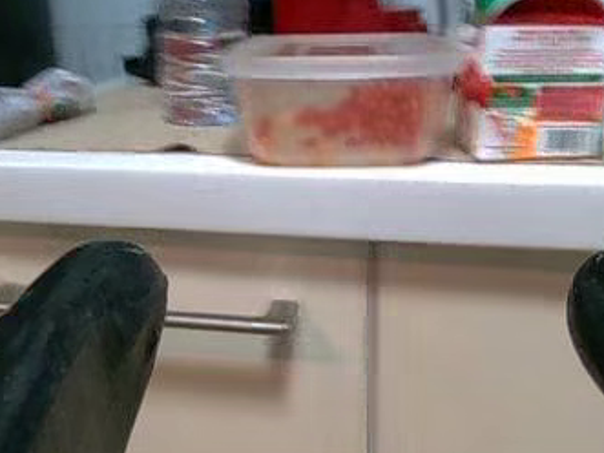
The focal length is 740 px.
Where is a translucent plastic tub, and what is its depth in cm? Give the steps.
Location: (323, 99)
Edges: (238, 102), (450, 98)
Span in the image = √((450 - 238)² + (102 - 98)²) = 212 px
Actual span ≈ 11.7 cm
Depth = focal length · actual span / span in the image = 740 · 11.7 / 212 = 40.8 cm
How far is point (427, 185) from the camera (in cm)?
39.5
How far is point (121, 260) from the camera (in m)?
0.093
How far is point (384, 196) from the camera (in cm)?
40.3
